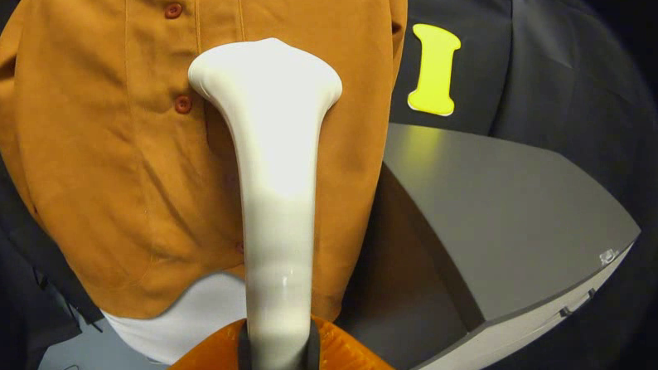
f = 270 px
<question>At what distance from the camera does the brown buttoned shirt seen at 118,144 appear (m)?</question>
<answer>about 0.182 m</answer>
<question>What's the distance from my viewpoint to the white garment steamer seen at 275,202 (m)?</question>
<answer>about 0.119 m</answer>
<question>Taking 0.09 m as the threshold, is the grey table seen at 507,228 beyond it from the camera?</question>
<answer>yes</answer>
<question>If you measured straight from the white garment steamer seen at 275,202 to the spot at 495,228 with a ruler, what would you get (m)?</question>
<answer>about 0.154 m</answer>
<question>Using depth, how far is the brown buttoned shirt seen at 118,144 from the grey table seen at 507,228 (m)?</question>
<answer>about 0.325 m</answer>
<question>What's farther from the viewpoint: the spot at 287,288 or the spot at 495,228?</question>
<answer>the spot at 495,228</answer>
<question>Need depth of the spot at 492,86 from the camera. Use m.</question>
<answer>about 0.755 m</answer>
